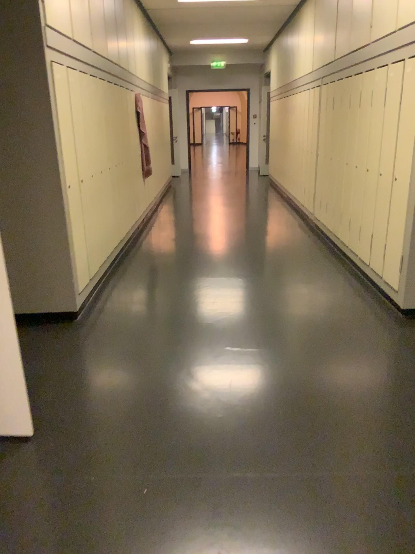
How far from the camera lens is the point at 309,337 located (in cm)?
305

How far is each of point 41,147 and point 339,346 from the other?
7.63 feet

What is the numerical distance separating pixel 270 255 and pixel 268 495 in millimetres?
3222

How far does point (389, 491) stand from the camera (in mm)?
1793

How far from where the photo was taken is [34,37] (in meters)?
2.79

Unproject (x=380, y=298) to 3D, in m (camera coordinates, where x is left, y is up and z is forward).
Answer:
(-1.37, -0.22, 3.62)

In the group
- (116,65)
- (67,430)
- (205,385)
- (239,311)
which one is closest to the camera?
(67,430)

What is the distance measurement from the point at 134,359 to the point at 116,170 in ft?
8.25

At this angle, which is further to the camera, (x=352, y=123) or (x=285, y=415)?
(x=352, y=123)

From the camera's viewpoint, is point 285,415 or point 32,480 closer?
point 32,480

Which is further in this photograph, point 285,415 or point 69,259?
point 69,259

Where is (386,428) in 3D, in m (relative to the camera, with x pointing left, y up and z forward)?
(-0.85, -0.74, 2.15)

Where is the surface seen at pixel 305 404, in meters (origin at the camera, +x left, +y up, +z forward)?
(-0.50, -0.68, 2.34)

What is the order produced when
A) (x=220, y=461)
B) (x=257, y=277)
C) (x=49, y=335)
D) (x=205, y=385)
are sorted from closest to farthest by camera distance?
(x=220, y=461) → (x=205, y=385) → (x=49, y=335) → (x=257, y=277)

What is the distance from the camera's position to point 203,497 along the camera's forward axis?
1.77 meters

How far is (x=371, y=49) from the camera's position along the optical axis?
144 inches

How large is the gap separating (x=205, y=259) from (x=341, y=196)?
1534 millimetres

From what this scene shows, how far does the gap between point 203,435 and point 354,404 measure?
2.62 feet

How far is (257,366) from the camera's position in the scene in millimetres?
2725

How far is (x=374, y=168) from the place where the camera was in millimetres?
3711

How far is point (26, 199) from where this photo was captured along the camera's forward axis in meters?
3.11

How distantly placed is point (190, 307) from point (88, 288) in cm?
86

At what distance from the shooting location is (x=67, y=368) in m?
2.73
